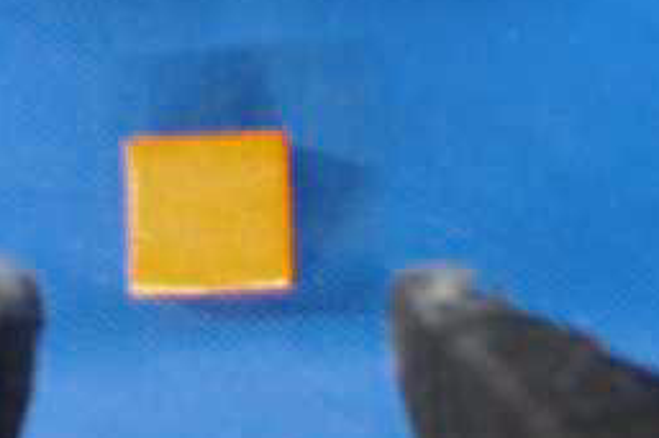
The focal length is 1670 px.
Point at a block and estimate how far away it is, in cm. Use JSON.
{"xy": [208, 195], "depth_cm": 26.2}
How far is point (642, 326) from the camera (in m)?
0.283
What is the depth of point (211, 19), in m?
0.287
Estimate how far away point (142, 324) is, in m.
0.285
